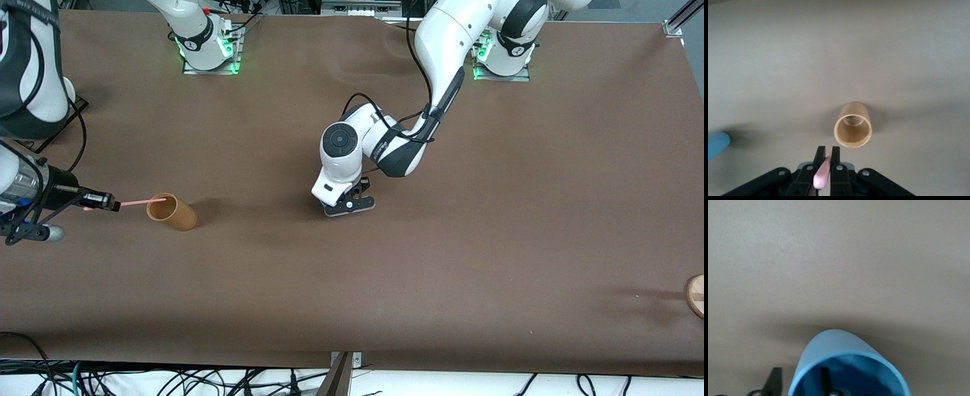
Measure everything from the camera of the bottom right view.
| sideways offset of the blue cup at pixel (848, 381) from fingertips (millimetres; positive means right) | 48 |
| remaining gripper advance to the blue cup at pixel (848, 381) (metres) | 0.036 |
